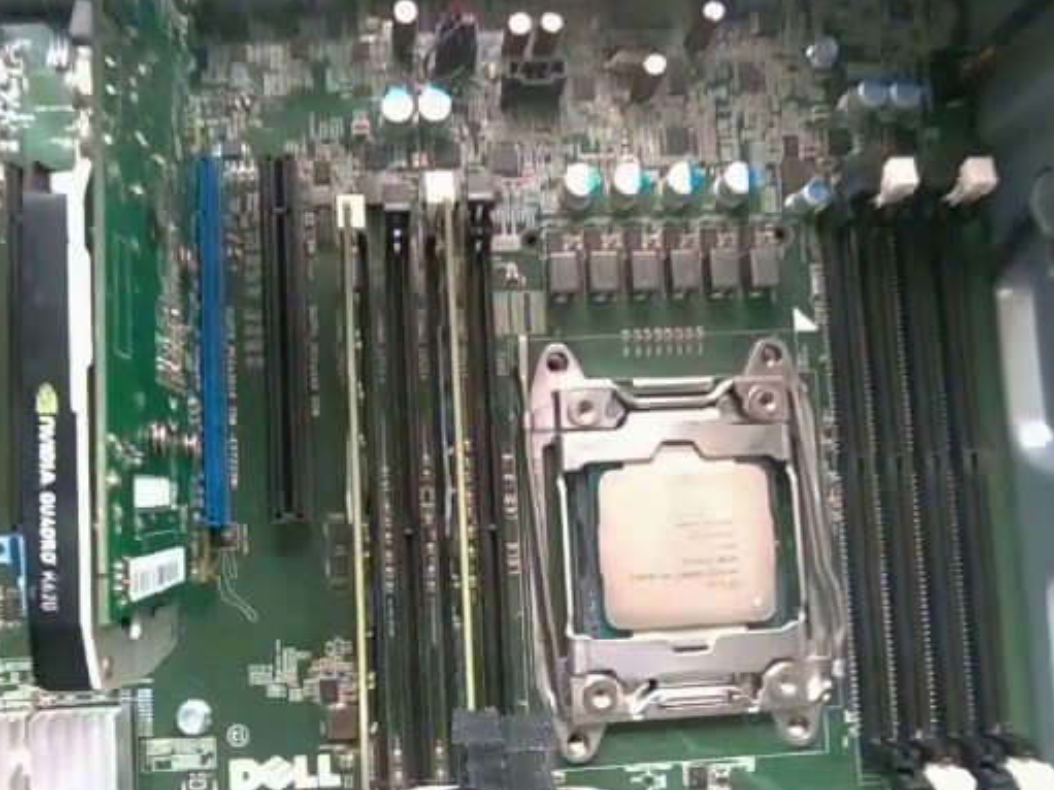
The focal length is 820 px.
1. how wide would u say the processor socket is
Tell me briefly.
About 4.4 cm across.
